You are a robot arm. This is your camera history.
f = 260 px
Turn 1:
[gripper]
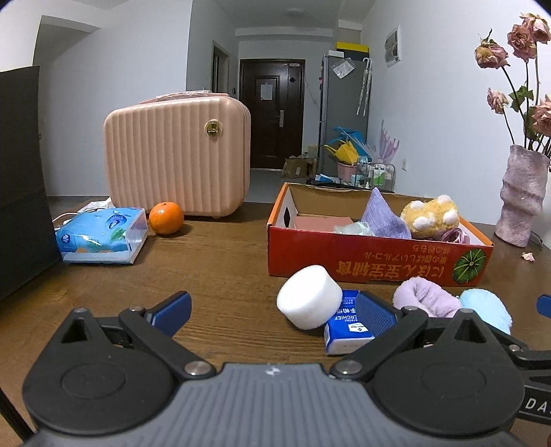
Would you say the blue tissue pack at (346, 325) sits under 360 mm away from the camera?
yes

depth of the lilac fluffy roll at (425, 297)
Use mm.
214

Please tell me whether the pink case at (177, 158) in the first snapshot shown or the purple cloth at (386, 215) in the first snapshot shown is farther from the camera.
pink case

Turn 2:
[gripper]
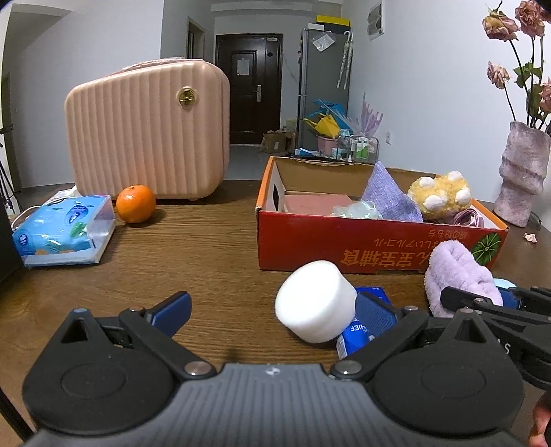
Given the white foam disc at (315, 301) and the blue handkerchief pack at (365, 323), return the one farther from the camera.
white foam disc

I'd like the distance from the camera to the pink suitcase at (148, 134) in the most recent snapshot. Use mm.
350

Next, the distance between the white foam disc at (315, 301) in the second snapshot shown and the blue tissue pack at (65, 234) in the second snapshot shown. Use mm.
284

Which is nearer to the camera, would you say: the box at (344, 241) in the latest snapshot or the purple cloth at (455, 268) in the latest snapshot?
purple cloth

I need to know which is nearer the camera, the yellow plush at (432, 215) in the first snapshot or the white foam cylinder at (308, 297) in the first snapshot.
white foam cylinder

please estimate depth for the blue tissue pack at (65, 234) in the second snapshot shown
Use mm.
231

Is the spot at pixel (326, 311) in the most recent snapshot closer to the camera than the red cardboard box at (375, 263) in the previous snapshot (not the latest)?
yes

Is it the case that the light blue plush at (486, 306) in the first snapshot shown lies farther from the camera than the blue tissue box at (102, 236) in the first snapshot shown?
no

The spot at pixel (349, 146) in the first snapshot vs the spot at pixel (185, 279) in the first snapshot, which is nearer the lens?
spot at pixel (185, 279) in the first snapshot

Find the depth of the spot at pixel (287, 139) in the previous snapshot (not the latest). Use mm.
4511

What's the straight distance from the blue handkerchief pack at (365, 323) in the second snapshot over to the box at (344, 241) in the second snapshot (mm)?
131

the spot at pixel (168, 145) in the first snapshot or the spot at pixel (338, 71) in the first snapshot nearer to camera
spot at pixel (168, 145) in the first snapshot

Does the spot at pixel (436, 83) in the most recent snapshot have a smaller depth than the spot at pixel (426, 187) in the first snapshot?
yes

